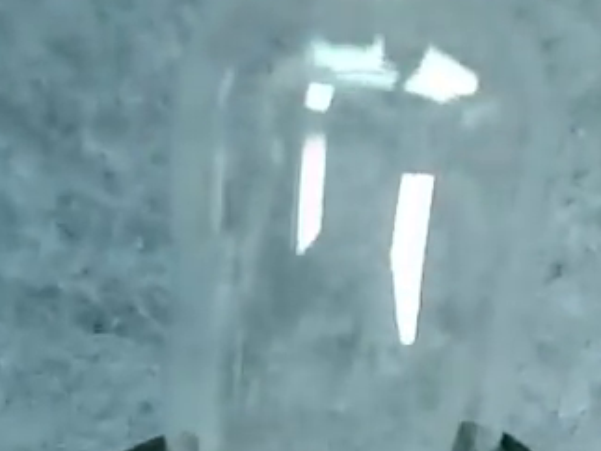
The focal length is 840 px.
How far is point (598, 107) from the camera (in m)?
0.146
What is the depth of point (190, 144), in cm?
13.6
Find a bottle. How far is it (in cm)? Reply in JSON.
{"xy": [365, 146], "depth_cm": 13.1}
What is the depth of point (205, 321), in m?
0.137
